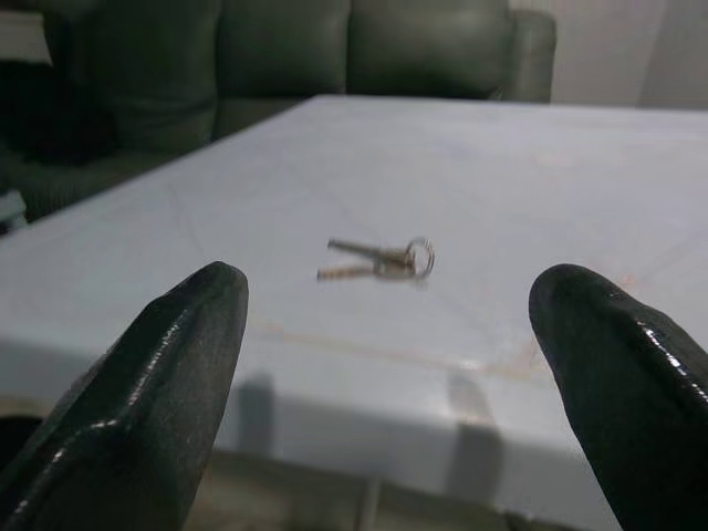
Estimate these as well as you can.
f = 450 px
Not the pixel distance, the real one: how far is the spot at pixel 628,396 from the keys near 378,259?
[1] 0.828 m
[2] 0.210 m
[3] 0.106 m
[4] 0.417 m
2
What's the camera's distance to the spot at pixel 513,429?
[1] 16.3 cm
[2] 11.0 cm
1
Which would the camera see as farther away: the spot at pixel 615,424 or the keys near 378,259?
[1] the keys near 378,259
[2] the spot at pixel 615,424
1
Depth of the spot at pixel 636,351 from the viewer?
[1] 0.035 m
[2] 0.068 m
2
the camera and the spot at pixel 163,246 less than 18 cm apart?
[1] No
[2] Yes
1
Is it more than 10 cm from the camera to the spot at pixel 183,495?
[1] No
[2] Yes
1
